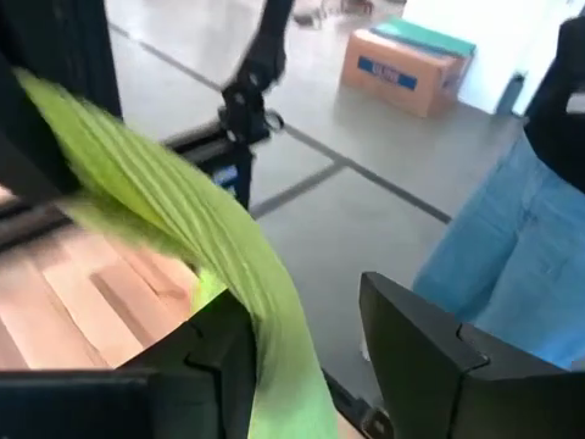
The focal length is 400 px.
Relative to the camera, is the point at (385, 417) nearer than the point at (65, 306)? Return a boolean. true
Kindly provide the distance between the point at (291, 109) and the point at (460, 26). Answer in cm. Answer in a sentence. The point at (460, 26) lies at a distance from the point at (291, 109) of about 139 cm.
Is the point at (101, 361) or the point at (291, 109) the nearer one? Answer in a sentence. For the point at (101, 361) versus the point at (291, 109), closer to the camera is the point at (101, 361).
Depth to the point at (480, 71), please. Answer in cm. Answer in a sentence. The point at (480, 71) has a depth from the camera of 290 cm.
